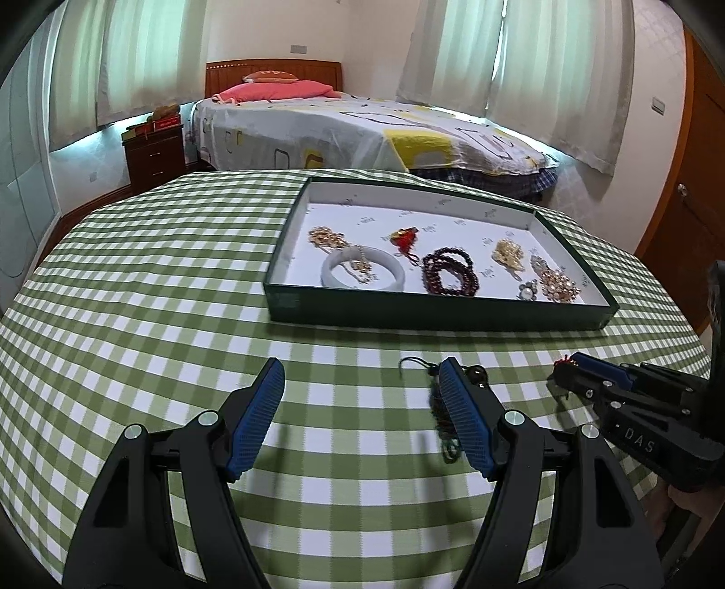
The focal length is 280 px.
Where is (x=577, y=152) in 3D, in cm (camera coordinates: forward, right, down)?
(110.9, 125.2, -81.7)

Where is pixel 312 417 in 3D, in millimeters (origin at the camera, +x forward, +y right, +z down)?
(142, -28, 69)

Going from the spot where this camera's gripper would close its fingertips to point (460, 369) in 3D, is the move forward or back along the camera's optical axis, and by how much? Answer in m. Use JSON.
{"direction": "back", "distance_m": 0.025}

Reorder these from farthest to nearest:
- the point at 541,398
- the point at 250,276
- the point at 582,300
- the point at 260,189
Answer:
the point at 260,189 → the point at 582,300 → the point at 250,276 → the point at 541,398

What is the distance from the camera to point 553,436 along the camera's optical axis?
0.066 metres

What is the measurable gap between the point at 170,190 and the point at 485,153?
84.9 centimetres

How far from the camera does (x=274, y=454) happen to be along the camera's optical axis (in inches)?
4.84

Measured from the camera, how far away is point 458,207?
0.350 meters

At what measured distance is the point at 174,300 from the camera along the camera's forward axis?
192 millimetres

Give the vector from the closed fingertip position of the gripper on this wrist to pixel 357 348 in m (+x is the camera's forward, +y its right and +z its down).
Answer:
(0.052, -0.003, 0.002)

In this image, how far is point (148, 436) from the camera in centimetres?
6.0

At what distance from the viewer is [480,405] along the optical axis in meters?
0.083

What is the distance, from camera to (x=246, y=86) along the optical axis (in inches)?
58.92

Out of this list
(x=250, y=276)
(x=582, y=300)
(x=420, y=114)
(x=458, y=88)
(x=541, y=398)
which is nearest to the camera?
(x=541, y=398)

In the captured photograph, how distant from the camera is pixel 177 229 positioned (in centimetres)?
27.2

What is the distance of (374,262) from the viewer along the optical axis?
0.832 feet

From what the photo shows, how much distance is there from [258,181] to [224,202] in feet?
0.242

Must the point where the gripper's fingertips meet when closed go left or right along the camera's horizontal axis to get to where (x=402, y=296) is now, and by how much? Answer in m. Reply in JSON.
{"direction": "right", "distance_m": 0.025}

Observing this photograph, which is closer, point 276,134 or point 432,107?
point 276,134

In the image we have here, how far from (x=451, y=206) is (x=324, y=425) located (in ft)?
1.032

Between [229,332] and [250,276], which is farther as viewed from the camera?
[250,276]

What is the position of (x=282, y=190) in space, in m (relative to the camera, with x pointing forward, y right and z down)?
(0.373, -0.116, -0.148)

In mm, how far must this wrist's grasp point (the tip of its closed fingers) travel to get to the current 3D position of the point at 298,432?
53

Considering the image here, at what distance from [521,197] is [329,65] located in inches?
90.41

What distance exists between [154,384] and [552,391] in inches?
10.95

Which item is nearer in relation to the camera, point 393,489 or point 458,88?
point 393,489

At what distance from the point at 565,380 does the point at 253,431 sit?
19.0 centimetres
